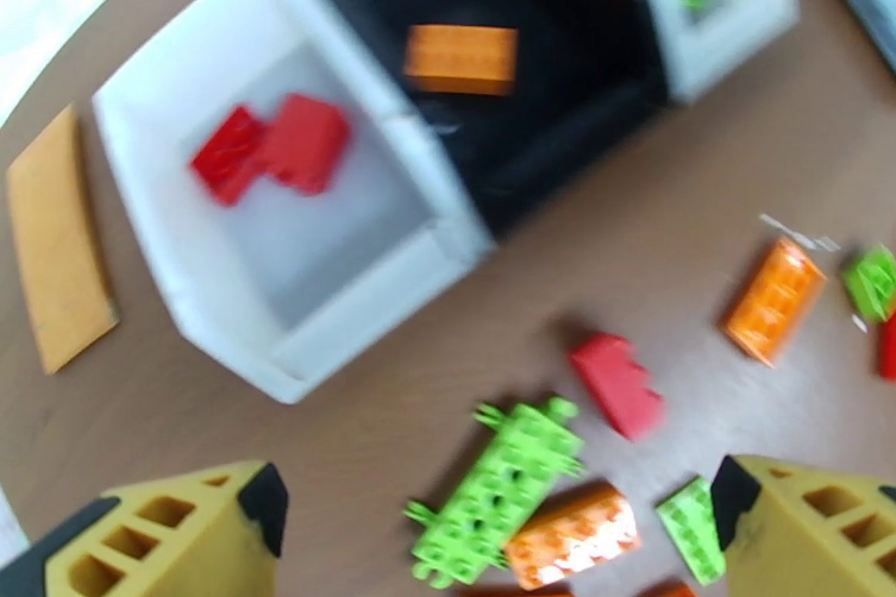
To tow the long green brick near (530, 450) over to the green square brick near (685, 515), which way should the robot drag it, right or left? Right
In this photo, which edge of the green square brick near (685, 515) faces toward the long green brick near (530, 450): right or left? Left
